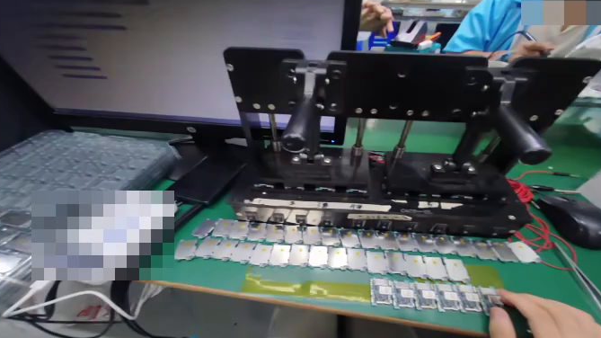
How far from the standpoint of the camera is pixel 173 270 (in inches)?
15.14

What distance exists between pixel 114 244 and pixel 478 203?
0.45 metres

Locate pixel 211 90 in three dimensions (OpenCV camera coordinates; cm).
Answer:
(-10.8, -12.5, 37.7)

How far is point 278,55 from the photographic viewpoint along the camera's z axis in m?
0.28

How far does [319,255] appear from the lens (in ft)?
1.02

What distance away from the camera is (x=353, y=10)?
0.30 m

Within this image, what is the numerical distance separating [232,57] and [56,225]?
0.30 meters

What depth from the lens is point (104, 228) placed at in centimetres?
34.7

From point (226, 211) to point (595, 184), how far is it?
0.52m

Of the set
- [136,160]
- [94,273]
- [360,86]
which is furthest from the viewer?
[136,160]

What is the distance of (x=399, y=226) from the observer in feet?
1.09

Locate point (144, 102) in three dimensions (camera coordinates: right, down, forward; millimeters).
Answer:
(-206, -114, 412)

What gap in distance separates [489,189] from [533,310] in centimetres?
16.9

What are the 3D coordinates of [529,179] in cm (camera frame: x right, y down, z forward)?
(37.8, 2.2, 43.9)

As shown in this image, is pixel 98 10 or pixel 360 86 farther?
pixel 98 10

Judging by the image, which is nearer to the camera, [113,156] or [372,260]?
[372,260]

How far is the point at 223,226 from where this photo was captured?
362 mm

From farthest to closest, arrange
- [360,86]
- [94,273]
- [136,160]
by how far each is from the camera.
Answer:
[136,160] → [94,273] → [360,86]

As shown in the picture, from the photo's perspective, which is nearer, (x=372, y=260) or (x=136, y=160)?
(x=372, y=260)

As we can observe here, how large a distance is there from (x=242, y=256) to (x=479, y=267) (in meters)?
0.27

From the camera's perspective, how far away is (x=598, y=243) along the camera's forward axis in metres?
0.30

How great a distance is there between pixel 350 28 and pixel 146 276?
1.501ft

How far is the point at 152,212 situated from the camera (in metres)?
0.39
